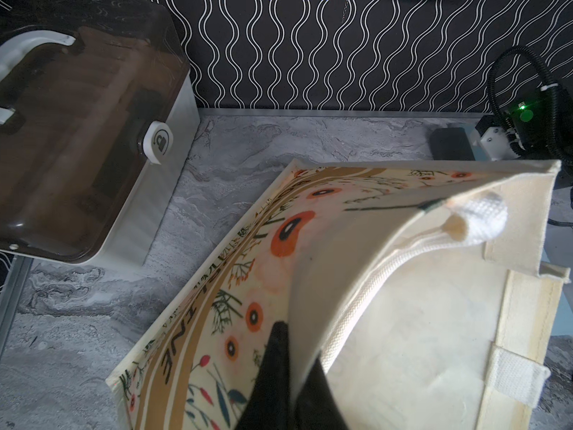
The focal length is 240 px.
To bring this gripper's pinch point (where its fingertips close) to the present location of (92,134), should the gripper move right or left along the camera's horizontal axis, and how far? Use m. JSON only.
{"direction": "left", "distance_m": 0.208}

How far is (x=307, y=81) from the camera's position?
20.00 inches

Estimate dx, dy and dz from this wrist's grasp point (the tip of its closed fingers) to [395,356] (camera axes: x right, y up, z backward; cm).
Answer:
(10.4, -8.3, -14.0)

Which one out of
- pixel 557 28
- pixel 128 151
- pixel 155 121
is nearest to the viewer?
pixel 128 151

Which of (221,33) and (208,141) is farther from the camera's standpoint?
(208,141)

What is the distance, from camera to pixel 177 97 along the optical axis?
0.379 meters

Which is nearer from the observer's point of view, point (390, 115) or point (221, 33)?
point (221, 33)

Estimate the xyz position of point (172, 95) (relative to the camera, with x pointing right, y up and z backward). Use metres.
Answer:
(-0.173, 0.171, -0.363)

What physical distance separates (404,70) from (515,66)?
0.865ft

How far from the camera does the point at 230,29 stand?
0.413m

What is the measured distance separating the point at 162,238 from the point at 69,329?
0.545 ft

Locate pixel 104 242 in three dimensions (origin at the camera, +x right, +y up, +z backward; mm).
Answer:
(-211, -29, -287)

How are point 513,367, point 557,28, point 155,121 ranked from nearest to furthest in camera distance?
point 513,367, point 155,121, point 557,28

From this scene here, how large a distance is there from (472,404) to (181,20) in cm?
61.8

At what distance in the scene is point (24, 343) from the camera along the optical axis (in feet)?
1.177

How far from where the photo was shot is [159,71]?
32.8cm

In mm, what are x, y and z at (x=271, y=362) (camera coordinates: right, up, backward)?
(-5, -42, -76)

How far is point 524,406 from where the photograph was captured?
0.727 feet

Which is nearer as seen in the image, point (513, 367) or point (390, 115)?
point (513, 367)

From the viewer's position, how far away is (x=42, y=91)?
260mm

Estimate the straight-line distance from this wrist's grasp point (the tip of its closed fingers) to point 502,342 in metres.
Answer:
0.234

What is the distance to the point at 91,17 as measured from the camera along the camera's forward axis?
307 millimetres

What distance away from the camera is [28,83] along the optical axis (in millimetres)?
262

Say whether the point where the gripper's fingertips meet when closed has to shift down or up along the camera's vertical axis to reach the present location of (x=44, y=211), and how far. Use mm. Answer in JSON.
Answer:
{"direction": "up", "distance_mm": 49}

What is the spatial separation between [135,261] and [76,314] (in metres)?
0.112

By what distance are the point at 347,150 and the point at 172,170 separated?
0.355 metres

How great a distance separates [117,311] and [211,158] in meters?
0.287
